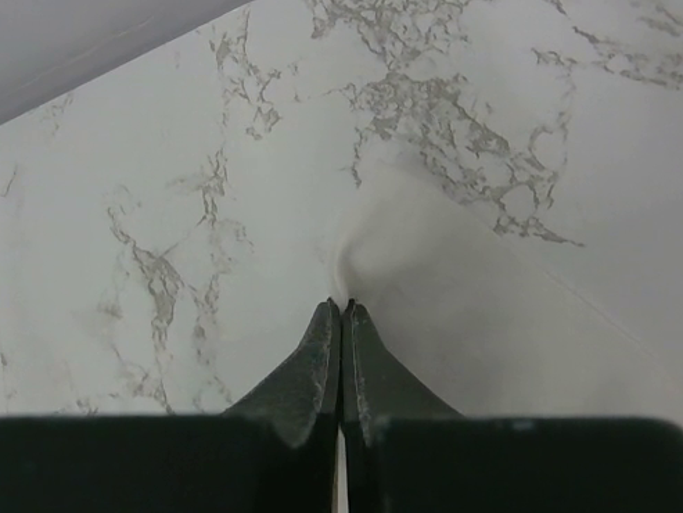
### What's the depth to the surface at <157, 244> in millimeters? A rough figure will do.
182 millimetres or so.

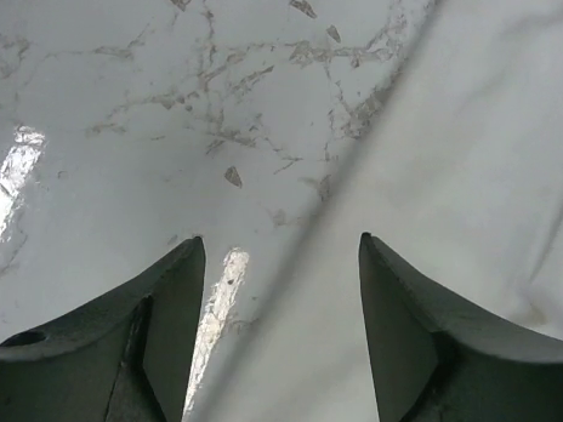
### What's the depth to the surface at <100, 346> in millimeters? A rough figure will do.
71 millimetres or so.

